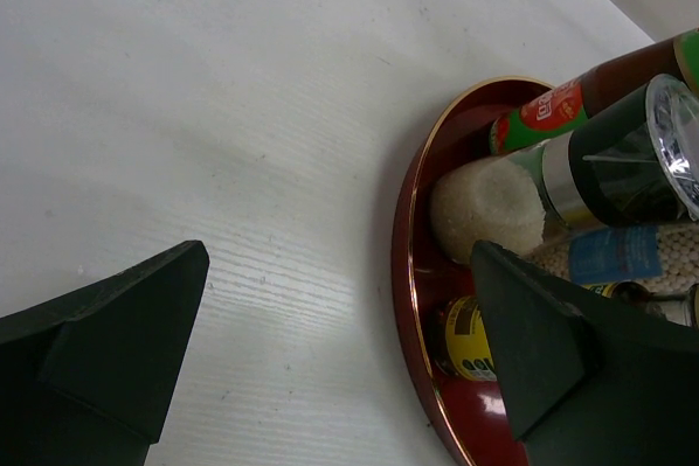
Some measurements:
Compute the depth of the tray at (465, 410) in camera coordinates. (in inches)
9.8 inches

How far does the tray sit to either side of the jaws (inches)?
2.7 inches right

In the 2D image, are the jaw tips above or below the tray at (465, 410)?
above

